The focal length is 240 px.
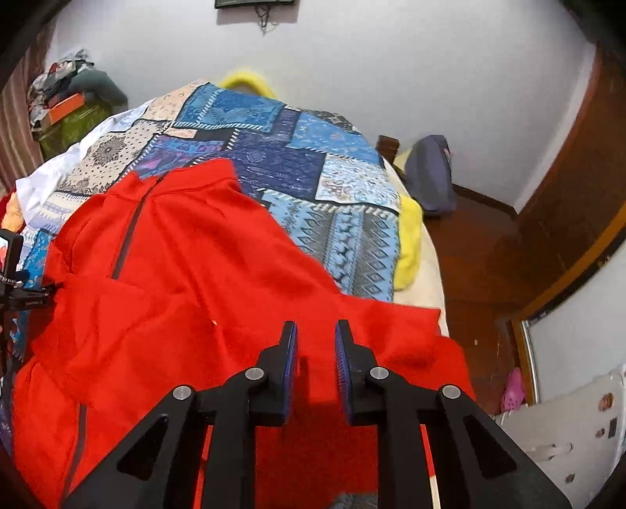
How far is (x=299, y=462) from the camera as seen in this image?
11.7 cm

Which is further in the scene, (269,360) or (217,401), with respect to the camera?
(269,360)

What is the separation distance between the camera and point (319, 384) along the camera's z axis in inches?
6.32

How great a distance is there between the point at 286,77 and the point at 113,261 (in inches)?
49.56

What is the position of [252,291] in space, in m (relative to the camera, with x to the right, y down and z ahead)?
(-0.056, 0.024, 0.207)

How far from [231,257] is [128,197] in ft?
0.652

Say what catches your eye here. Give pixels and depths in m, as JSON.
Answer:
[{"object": "yellow fluffy blanket", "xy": [409, 243], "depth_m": 0.318}, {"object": "large red jacket", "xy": [204, 289], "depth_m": 0.203}, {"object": "dark bag", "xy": [430, 172], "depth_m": 1.139}]

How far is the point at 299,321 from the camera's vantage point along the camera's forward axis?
0.196 meters

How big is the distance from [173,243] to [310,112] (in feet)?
1.707

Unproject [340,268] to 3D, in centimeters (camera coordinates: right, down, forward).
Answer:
(2.9, 0.5, 27.6)

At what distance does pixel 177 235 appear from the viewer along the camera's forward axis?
223mm

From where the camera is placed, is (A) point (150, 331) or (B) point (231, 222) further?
(B) point (231, 222)

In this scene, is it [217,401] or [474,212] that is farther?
[474,212]

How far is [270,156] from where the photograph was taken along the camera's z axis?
1.227 feet

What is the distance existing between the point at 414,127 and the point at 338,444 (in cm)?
149.5

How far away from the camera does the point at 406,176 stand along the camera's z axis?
3.982 ft

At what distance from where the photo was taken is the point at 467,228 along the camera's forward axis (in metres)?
1.263

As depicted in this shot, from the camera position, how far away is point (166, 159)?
404 mm
